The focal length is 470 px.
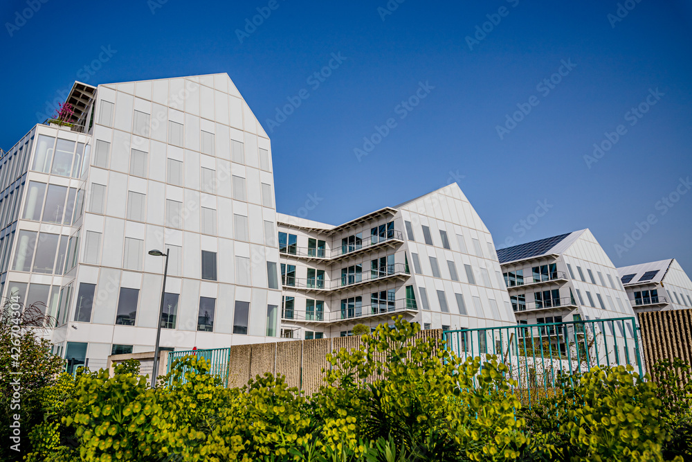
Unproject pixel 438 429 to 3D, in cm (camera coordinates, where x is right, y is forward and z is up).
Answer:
(91, 464, -196)

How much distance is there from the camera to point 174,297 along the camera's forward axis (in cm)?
3091

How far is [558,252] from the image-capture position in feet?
170

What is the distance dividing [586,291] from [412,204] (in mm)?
22947

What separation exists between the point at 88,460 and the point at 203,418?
225 centimetres

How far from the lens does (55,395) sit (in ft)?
31.2

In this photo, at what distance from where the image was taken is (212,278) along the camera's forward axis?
32812 mm

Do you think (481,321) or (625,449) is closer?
(625,449)

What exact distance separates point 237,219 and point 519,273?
34.9 m

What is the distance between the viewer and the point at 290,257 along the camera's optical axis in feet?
156

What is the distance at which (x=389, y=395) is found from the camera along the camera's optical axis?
4.44m

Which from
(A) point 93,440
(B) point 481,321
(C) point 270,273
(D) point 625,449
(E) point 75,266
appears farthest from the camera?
(B) point 481,321

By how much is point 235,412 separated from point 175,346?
91.6 feet

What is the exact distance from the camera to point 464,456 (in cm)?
411

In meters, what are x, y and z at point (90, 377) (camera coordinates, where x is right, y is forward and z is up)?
(-2.41, 4.45, -1.38)

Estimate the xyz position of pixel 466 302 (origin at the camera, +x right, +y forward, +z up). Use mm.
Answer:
(11088, 43250, -6545)

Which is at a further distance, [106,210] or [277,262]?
[277,262]

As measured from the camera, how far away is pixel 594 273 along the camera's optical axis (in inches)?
2144

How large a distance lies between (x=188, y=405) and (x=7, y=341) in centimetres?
681

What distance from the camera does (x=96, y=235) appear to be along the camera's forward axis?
29422 millimetres

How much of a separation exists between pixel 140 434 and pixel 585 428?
355 cm

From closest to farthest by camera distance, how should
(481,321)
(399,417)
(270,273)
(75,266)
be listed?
(399,417) → (75,266) → (270,273) → (481,321)

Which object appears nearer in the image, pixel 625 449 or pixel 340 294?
pixel 625 449
